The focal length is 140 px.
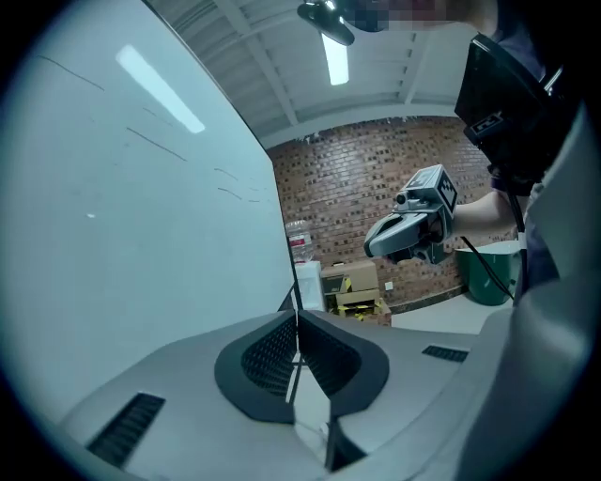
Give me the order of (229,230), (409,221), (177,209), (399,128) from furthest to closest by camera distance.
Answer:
(399,128) → (229,230) → (177,209) → (409,221)

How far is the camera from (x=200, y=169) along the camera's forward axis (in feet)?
0.87

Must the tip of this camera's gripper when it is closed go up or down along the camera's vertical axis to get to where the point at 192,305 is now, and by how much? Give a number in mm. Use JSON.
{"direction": "down", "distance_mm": 55}

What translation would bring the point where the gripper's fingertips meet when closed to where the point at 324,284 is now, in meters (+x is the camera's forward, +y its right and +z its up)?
(1.206, 0.270, -0.390)

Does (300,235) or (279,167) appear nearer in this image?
(300,235)

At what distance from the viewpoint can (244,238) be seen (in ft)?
1.31

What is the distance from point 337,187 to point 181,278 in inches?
67.02

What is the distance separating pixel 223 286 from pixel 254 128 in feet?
6.99

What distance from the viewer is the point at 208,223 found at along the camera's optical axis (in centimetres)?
26.7

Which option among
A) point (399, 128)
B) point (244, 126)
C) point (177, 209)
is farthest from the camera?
point (399, 128)

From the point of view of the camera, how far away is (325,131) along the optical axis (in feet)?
5.26

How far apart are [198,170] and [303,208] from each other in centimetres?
150.0

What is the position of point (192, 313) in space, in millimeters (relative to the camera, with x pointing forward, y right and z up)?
(180, -162, -119)

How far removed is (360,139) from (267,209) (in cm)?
169.8

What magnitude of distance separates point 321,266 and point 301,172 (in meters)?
1.20

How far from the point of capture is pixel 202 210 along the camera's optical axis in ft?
0.84

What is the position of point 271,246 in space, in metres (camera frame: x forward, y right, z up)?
(0.607, -0.103, -0.036)

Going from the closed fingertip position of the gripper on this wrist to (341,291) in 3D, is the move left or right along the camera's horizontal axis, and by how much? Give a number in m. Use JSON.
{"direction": "right", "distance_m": 0.430}

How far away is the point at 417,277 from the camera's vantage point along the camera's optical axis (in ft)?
4.45

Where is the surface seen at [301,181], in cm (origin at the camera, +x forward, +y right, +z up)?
(170.7, 8.0, 71.2)

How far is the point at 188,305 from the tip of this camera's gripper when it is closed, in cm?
19.3

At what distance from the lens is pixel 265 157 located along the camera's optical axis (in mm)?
826

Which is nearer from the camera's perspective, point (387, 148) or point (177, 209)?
point (177, 209)

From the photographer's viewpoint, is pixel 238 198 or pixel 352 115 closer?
pixel 238 198

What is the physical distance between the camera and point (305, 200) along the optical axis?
1699 mm

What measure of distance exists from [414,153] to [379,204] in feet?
2.87

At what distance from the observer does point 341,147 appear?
1561 mm
